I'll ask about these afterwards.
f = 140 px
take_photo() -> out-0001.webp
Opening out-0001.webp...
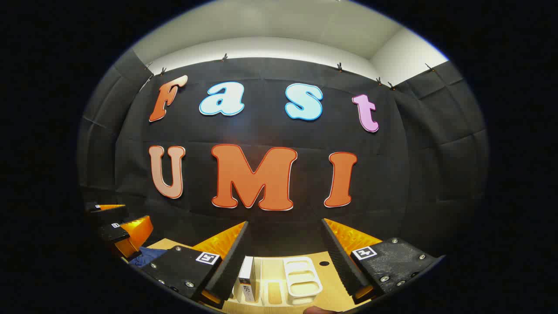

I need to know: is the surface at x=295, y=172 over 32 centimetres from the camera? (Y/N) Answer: Y
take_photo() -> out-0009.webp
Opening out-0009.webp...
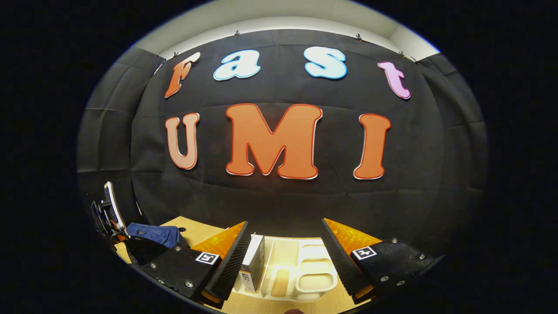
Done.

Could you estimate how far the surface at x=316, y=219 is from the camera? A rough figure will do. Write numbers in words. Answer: Fifty-five centimetres
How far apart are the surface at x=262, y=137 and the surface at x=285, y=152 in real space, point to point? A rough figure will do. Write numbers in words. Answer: Ten centimetres
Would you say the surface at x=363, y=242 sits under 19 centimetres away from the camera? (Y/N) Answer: Y
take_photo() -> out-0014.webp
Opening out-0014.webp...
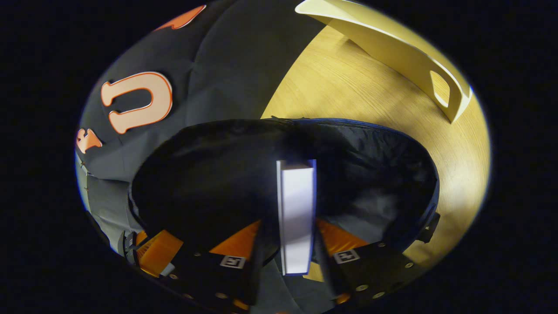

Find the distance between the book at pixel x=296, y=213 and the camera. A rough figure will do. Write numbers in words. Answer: Twelve centimetres
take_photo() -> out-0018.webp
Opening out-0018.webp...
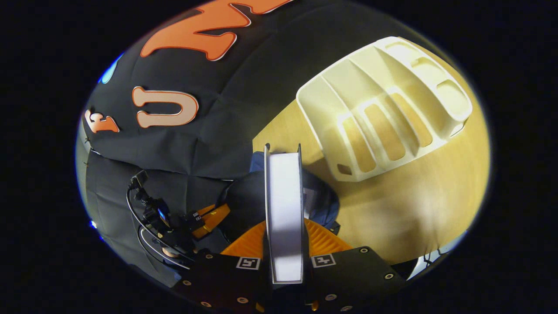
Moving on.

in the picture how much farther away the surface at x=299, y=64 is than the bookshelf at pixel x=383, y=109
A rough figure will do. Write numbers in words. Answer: Seven centimetres
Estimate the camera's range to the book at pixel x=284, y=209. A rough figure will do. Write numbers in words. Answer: Eleven centimetres
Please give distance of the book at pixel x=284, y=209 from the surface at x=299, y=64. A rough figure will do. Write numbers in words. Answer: Fifty centimetres
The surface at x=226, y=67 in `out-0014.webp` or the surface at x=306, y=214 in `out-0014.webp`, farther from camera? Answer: The surface at x=226, y=67 in `out-0014.webp`
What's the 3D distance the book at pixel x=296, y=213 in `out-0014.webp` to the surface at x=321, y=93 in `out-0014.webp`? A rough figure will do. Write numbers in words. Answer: Thirty-two centimetres
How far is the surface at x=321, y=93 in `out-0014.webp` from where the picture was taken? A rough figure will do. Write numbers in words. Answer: Twenty-nine centimetres
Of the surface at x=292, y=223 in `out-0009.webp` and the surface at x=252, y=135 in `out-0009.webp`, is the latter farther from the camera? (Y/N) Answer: N
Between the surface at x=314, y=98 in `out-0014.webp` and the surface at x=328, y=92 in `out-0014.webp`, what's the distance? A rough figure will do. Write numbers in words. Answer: Five centimetres
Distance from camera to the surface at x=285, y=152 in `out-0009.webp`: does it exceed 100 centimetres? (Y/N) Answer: N
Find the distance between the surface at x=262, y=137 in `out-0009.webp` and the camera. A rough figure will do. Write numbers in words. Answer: Forty-eight centimetres
